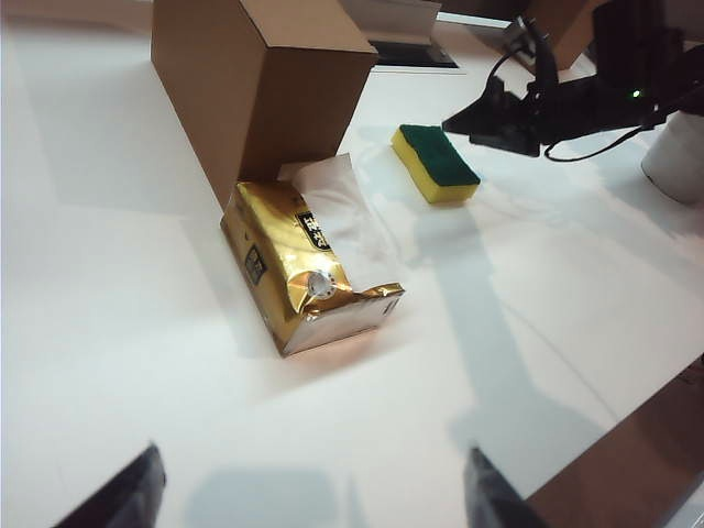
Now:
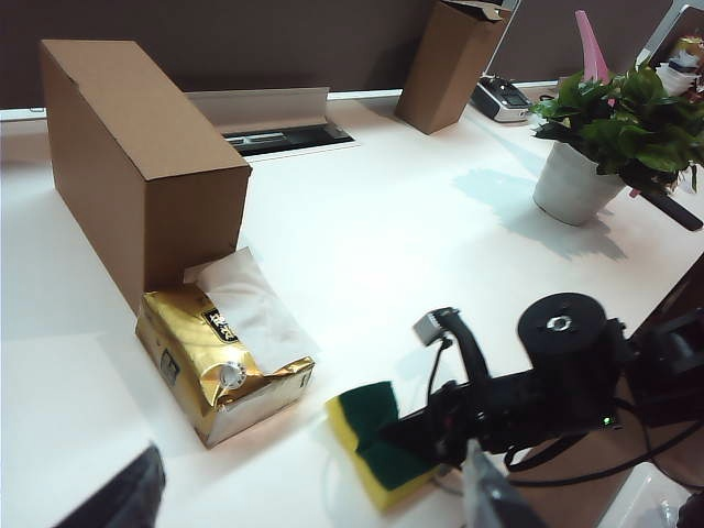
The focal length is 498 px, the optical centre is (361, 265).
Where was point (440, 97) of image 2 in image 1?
[560, 34]
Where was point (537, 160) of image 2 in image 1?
hidden
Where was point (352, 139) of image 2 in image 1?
[456, 66]
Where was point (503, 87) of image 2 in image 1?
hidden
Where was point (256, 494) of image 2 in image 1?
[327, 413]
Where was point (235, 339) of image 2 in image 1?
[328, 248]
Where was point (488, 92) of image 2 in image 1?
hidden
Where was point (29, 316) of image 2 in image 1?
[115, 186]
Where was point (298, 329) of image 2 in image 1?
[389, 252]
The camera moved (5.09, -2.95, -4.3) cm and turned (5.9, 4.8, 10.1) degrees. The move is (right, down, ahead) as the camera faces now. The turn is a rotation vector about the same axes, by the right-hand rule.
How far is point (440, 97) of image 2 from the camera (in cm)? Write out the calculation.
In image 1: (560, 34)
Lens distortion: small
With the camera's turn undone = (560, 34) rotated by (-5.9, -4.8, -10.1) degrees = (470, 73)
Shift in x = 470 - 440 = 30 px
Pixels from centre = 470 - 361 = 109 px
Depth = (focal length * move right - pixels from centre * move ahead) / shift = (498 * 5.09 - 109 * (-4.3)) / 30 = (2534.82 - (-468.7)) / 30 = 3003.52 / 30 = 100.1 cm
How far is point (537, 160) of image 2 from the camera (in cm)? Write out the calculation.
In image 1: hidden, so can't triangulate
Depth ~ 117.3 cm
